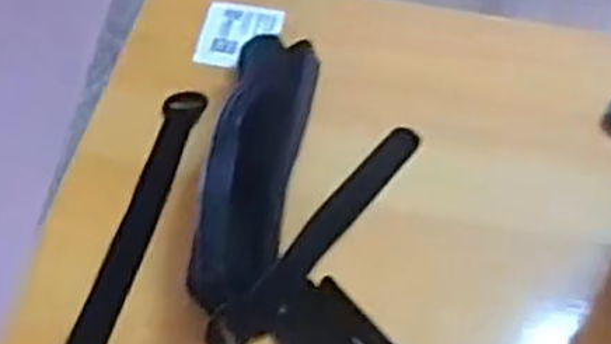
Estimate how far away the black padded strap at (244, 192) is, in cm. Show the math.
Edge pixels: (276, 35), (212, 313)
True size ≈ 15.5 cm
Apparent size = √((276 − 212)² + (313 − 35)²) = 285 px
Focal length ≈ 930 px
Depth = focal length × true size / apparent size = 930 × 15.5 / 285 = 50.6 cm
